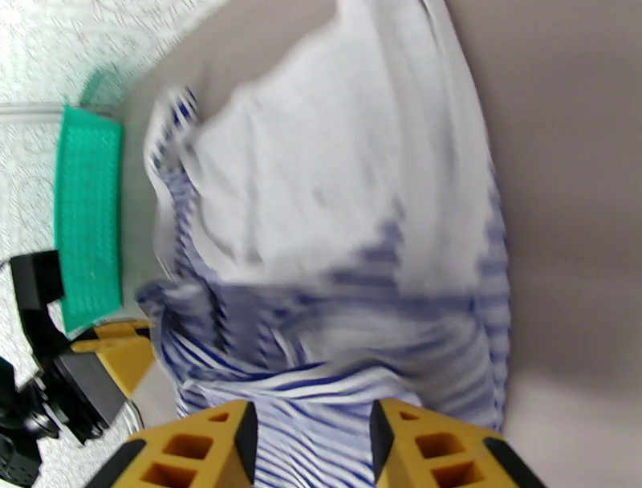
the spot at pixel 266,97 observed depth (inches): 7
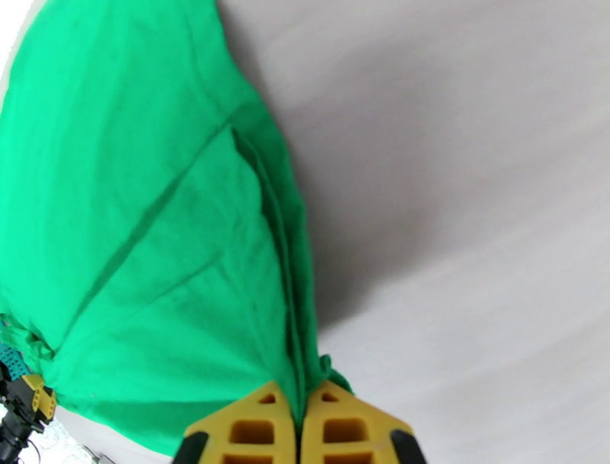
the spot at pixel 468,438 observed depth (inches): 5
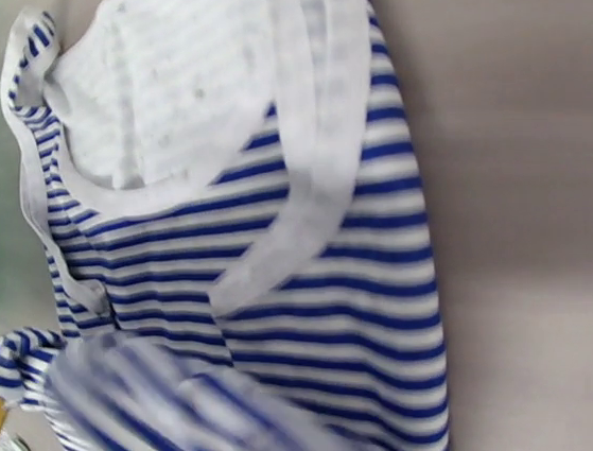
the spot at pixel 77,291 observed depth (inches): 9
